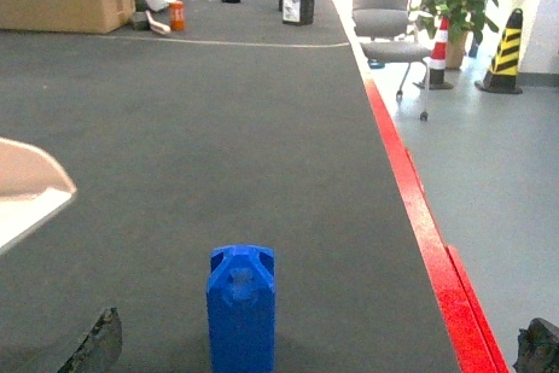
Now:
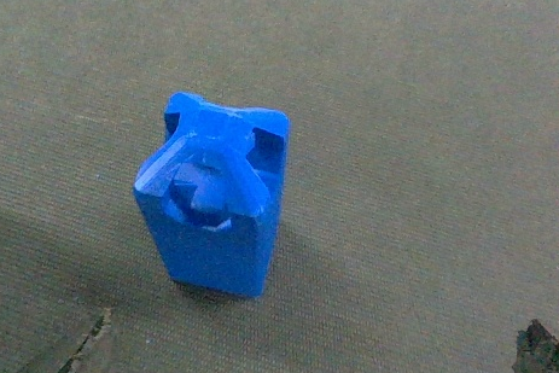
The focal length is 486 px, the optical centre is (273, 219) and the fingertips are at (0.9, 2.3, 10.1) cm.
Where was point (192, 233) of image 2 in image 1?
[236, 313]
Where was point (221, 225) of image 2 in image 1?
[252, 302]
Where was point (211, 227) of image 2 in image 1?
[247, 305]
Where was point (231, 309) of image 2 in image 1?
out of view
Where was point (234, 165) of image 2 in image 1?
[257, 265]
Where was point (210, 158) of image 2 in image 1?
[244, 265]
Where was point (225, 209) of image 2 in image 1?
[254, 291]
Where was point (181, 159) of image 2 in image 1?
[231, 266]
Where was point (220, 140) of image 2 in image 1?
[248, 255]
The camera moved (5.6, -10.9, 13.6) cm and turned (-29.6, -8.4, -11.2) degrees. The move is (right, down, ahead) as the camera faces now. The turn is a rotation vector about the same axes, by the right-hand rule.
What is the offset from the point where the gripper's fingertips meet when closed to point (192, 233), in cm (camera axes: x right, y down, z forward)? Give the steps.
Same point in image 1: (236, 313)
Lens distortion: small
With the camera's turn undone = (236, 313) rotated by (29.6, 8.4, 11.2) degrees = (316, 54)
Shift in y = 54 - 233 = -179 px
Pixels from centre = 54 - 219 = -165 px
Depth = (focal length · move down - pixels from centre · move ahead) / shift = (486 · (-10.9) - (-165) · 13.6) / (-179) = (-5297.4 - (-2244)) / (-179) = -3053.4 / (-179) = 17.1 cm
Right of the camera = (x - centre x) · depth / focal length = (192 - 273) · 17.1 / 486 = -2.9 cm
Down from the camera = (y - centre y) · depth / focal length = (233 - 219) · 17.1 / 486 = 0.5 cm
From the fingertips = (right, down, depth) - fingertips = (-2.9, 0.5, 17.1) - (0.9, 2.3, 10.1) = (-3.8, -1.8, 7.0) cm
If I closed now, would that point be between the fingertips? no
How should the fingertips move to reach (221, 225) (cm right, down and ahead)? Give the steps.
Same point in image 1: (252, 302)
Lens distortion: small
With the camera's turn undone = (252, 302) rotated by (29.6, 8.4, 11.2) degrees = (335, 45)
Shift in y = 45 - 225 = -180 px
Pixels from centre = 45 - 219 = -174 px
Depth = (focal length · move down - pixels from centre · move ahead) / shift = (486 · (-10.9) - (-174) · 13.6) / (-180) = (-5297.4 - (-2366.4)) / (-180) = -2931 / (-180) = 16.3 cm
Right of the camera = (x - centre x) · depth / focal length = (221 - 273) · 16.3 / 486 = -1.7 cm
Down from the camera = (y - centre y) · depth / focal length = (225 - 219) · 16.3 / 486 = 0.2 cm
From the fingertips = (right, down, depth) - fingertips = (-1.7, 0.2, 16.3) - (0.9, 2.3, 10.1) = (-2.6, -2.1, 6.2) cm
If I closed now, would that point be between the fingertips? no
